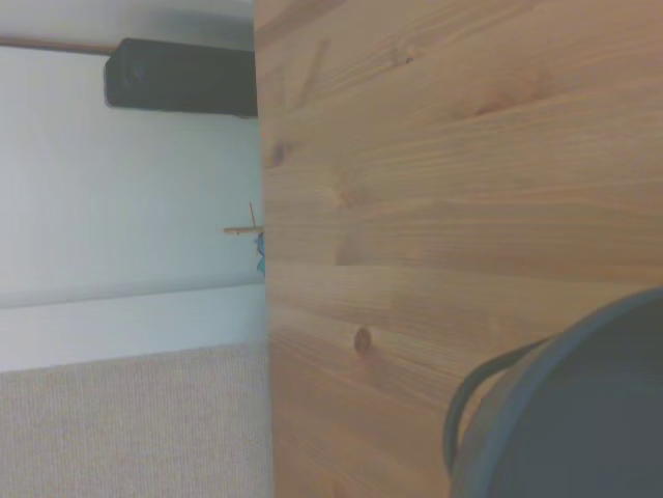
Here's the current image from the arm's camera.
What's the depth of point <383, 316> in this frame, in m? 0.466 metres.
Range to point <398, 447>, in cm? 45.8 centimetres.
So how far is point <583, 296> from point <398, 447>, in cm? 20.2 centimetres.
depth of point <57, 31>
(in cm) 182.2 centimetres.
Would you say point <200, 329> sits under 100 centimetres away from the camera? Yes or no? No.
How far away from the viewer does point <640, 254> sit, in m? 0.286 metres.
